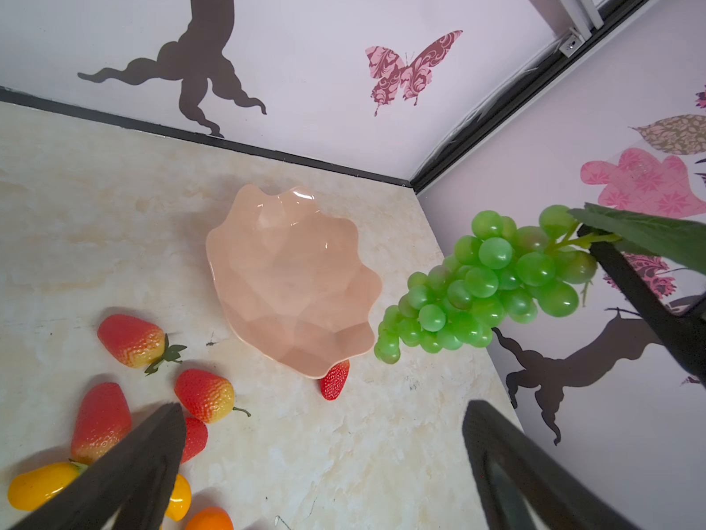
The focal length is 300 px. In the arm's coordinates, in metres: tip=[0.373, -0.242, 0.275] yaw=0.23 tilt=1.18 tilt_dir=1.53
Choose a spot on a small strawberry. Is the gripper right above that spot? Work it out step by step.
Small strawberry: at (342, 371)
Going straight down, the gripper lands at: (170, 462)
Error right in the image ≈ 0.178 m
Error up in the image ≈ 0.095 m
Image right, in the arm's axes = (cos(yaw), sin(yaw)) = (cos(0.23), sin(0.23)) = (0.974, 0.228)
Image up, in the arm's axes = (-sin(yaw), cos(yaw)) = (-0.228, 0.974)
Move = error right * image right + error up * image up = 0.178 * (0.974, 0.228) + 0.095 * (-0.228, 0.974) = (0.152, 0.133) m
New position = tip + move = (0.373, -0.242) + (0.152, 0.133) = (0.525, -0.109) m
Length of the move = sqrt(0.152^2 + 0.133^2) = 0.202 m
Lined up (within 0.02 m)? 0.202 >= 0.02, so no
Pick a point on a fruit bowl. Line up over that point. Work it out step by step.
Fruit bowl: at (298, 290)
Going straight down, the gripper lands at: (170, 462)
Error right in the image ≈ 0.121 m
Error up in the image ≈ 0.203 m
Image right, in the arm's axes = (cos(yaw), sin(yaw)) = (cos(0.23), sin(0.23)) = (0.974, 0.228)
Image up, in the arm's axes = (-sin(yaw), cos(yaw)) = (-0.228, 0.974)
Move = error right * image right + error up * image up = 0.121 * (0.974, 0.228) + 0.203 * (-0.228, 0.974) = (0.072, 0.225) m
New position = tip + move = (0.373, -0.242) + (0.072, 0.225) = (0.445, -0.017) m
Length of the move = sqrt(0.072^2 + 0.225^2) = 0.236 m
Lined up already (within 0.02 m)? 0.236 >= 0.02, so no
